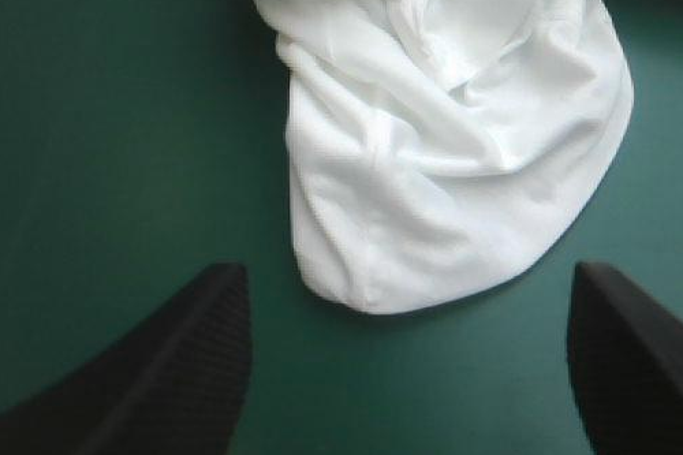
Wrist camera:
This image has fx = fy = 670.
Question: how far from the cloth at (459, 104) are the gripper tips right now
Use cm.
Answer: 14.3

